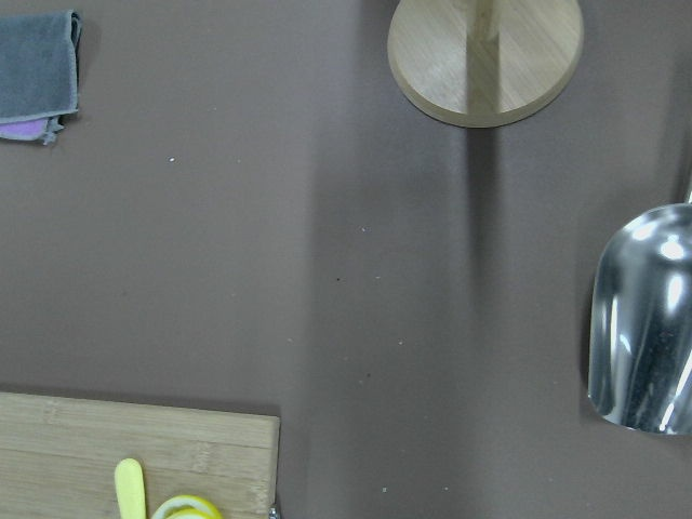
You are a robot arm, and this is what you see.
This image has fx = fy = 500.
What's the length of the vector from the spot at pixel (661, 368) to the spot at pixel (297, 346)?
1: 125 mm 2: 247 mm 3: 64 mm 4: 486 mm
2: 247 mm

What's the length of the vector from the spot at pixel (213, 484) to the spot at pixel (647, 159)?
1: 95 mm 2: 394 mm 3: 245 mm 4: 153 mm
2: 394 mm

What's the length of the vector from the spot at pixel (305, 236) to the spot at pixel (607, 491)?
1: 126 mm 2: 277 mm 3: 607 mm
2: 277 mm

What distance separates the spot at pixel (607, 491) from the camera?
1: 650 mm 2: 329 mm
2: 329 mm

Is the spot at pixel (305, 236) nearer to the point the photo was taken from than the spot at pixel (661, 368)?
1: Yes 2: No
2: No

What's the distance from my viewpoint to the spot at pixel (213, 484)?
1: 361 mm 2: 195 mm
1: 361 mm

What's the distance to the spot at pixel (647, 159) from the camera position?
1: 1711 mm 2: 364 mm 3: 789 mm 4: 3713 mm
2: 364 mm

